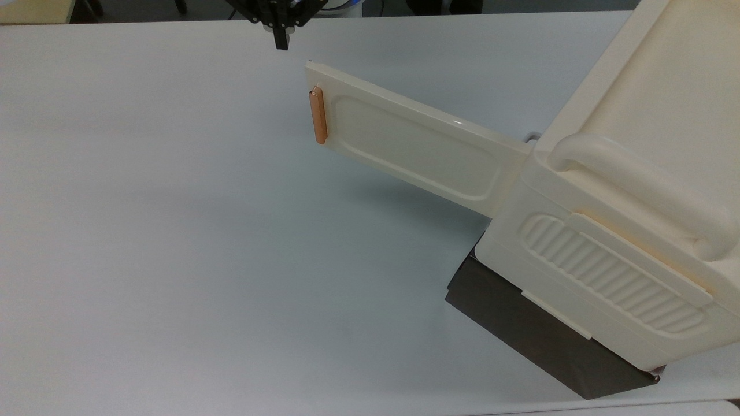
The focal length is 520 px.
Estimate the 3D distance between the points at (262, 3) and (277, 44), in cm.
7.0
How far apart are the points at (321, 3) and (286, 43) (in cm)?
8.7
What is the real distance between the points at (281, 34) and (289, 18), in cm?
2.6
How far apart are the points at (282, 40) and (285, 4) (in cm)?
6.5
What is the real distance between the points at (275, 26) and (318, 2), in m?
0.072
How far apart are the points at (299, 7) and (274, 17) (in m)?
0.033
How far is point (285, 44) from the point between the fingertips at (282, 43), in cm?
1.3
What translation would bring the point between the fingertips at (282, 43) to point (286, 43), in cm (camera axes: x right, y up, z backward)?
0.6, -0.4, 1.2
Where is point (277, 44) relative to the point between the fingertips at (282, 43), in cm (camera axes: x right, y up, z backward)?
-0.4, -0.5, 1.3
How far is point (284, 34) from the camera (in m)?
0.633
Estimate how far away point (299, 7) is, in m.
0.614
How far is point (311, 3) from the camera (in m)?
0.584
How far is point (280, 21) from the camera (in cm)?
61.2
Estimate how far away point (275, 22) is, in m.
0.618
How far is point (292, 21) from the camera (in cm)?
61.7
